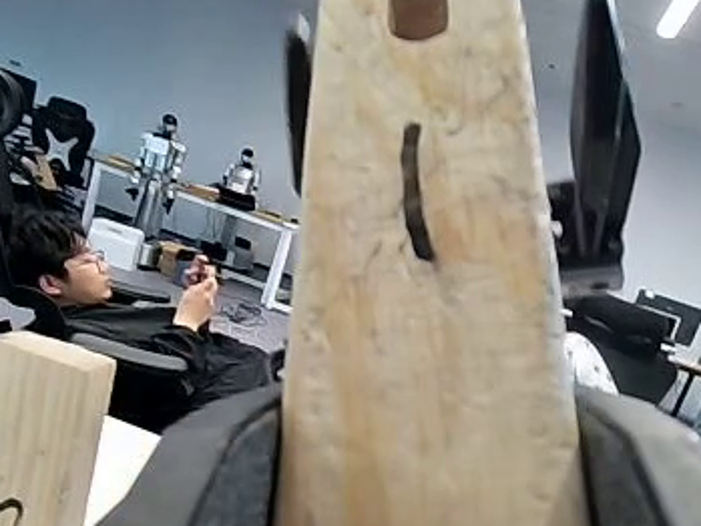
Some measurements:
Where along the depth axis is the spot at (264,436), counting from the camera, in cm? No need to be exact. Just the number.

7

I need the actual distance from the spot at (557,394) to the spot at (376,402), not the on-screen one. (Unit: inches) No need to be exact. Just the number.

1

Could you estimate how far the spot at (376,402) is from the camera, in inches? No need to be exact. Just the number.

3

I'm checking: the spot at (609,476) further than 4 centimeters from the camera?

yes

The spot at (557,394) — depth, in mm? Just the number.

72

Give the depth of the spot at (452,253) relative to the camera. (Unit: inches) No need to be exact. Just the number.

3

